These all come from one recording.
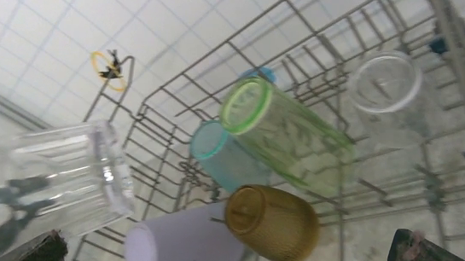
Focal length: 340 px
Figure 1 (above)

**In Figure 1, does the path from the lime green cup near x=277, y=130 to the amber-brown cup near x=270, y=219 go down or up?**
down

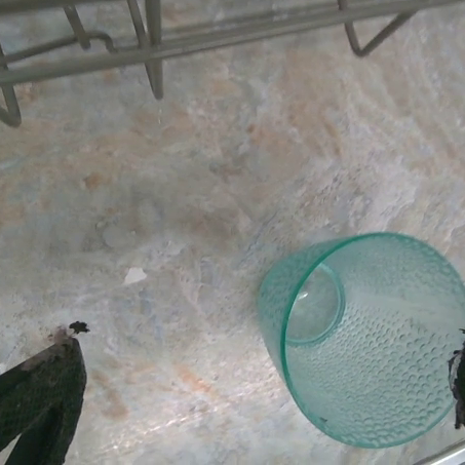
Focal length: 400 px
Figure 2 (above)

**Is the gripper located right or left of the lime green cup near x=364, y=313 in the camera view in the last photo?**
left

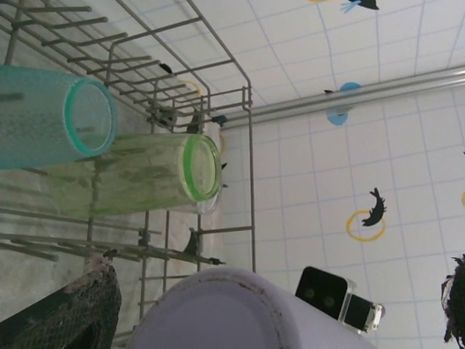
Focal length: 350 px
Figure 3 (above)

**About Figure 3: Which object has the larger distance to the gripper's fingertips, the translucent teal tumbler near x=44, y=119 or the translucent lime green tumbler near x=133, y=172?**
translucent lime green tumbler

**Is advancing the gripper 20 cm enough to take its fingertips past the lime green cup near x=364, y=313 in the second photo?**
yes

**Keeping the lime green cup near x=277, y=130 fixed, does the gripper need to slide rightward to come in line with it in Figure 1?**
yes

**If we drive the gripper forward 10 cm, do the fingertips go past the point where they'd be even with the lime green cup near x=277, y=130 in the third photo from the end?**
no

